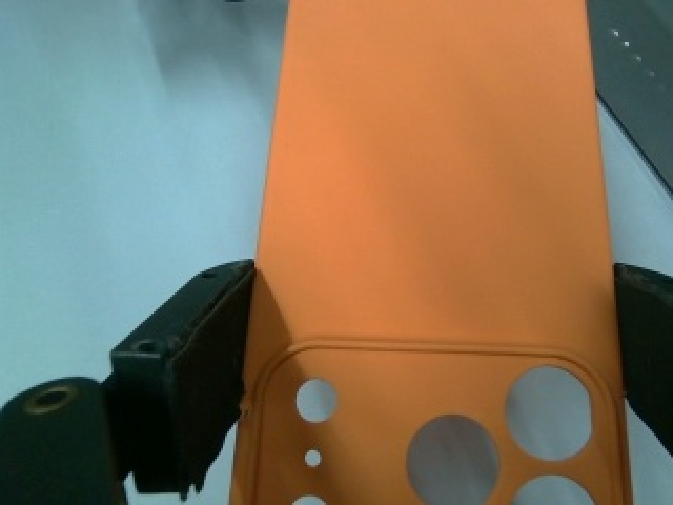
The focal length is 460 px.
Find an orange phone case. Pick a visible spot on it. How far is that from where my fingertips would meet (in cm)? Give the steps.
Where the fingertips would meet: pixel (420, 279), depth ≈ 11.2 cm
Orange phone case: pixel (436, 278), depth ≈ 8.5 cm
Forward = object depth − fingertip depth = 8.5 − 11.2 = -2.7 cm
Right of the fingertips ≈ 0.1 cm
Down from the fingertips ≈ -0.2 cm
Total distance = √(forward² + right² + down²) = √((-2.7)² + 0.1² + (-0.2)²) = 2.7 cm
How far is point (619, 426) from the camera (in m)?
0.080
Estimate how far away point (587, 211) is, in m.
0.088
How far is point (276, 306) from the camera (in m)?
0.084
